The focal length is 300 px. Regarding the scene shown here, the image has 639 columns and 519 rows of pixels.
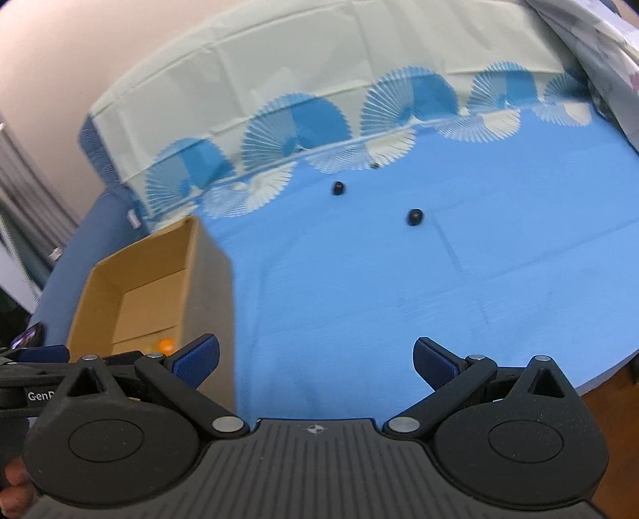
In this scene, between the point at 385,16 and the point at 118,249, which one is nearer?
the point at 385,16

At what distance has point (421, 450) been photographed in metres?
0.048

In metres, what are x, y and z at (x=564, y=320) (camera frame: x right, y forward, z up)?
(0.323, 0.285, -0.069)

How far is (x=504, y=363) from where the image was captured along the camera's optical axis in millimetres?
291

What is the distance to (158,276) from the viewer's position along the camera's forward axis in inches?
21.91

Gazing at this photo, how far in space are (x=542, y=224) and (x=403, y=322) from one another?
29.2 centimetres

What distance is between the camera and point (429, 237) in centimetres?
45.0

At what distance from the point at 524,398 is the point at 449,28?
0.811 metres

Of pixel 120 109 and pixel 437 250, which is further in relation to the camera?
pixel 120 109

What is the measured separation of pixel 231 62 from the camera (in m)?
0.553

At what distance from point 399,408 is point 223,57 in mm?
759

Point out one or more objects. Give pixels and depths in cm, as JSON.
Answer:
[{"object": "box", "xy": [167, 280], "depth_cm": 55.2}]

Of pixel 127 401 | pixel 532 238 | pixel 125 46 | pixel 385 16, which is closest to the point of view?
pixel 127 401

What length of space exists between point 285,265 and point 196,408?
456 millimetres

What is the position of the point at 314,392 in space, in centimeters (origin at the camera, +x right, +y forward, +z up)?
(-0.2, 35.6, -15.7)

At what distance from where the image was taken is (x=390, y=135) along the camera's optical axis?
0.661m

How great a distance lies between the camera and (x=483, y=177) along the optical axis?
48.9cm

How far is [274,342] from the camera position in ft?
1.388
